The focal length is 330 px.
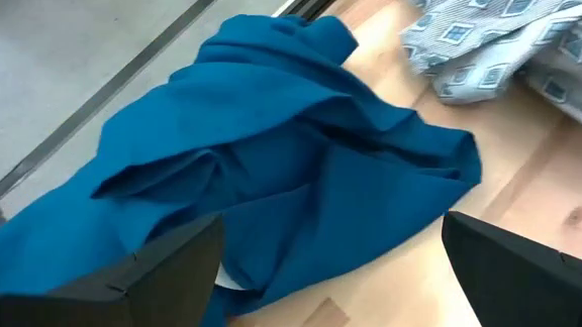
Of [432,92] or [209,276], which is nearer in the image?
[209,276]

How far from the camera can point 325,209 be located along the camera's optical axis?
0.239 meters

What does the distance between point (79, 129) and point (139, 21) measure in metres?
0.593

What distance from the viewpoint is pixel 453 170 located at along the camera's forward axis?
0.242 metres

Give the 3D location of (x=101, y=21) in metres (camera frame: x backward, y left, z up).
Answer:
(-1.678, 0.948, 0.712)

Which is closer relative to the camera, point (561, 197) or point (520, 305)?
point (520, 305)

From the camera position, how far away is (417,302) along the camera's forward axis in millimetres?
233

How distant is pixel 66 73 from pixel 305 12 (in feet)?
5.649

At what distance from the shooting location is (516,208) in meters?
0.237

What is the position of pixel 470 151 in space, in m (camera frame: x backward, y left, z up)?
(-0.249, -0.140, 0.009)

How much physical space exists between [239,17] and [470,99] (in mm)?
189

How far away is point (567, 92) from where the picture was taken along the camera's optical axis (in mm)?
225

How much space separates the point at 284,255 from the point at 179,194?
0.291 feet

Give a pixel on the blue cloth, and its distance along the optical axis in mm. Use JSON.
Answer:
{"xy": [283, 153], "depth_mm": 230}

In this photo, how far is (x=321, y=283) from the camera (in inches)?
9.95

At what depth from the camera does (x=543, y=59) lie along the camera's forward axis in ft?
0.735

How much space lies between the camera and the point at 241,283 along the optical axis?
0.736 ft

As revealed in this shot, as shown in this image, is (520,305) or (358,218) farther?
(358,218)
